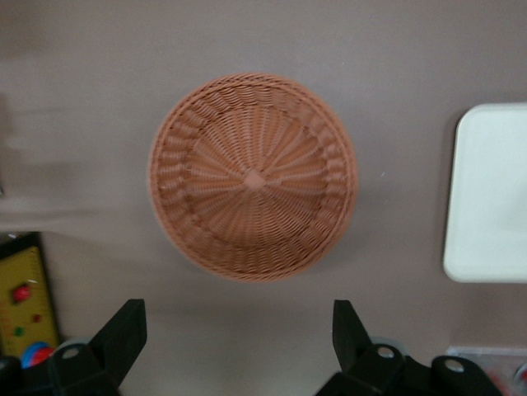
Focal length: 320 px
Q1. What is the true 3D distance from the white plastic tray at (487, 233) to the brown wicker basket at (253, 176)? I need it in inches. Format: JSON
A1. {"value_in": 14.6}

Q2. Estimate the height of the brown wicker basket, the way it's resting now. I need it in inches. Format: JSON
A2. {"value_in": 2.3}

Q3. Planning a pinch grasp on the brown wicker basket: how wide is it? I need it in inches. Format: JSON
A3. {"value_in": 11.3}

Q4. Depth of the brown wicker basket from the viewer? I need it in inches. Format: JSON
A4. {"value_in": 19.2}

